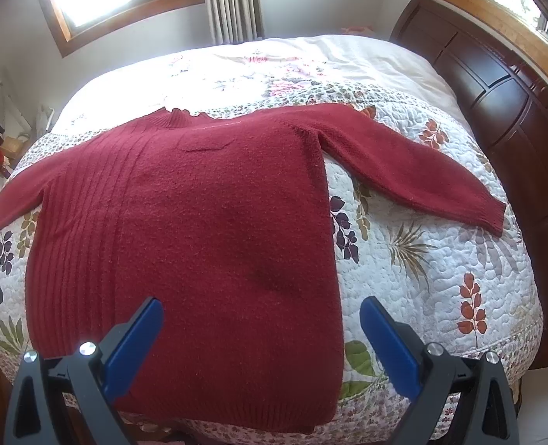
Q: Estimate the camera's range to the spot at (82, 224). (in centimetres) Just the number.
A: 24.9
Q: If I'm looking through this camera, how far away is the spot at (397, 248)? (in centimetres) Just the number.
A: 33.3
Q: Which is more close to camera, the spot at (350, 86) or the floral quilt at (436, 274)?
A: floral quilt at (436, 274)
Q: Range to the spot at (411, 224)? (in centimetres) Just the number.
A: 34.0
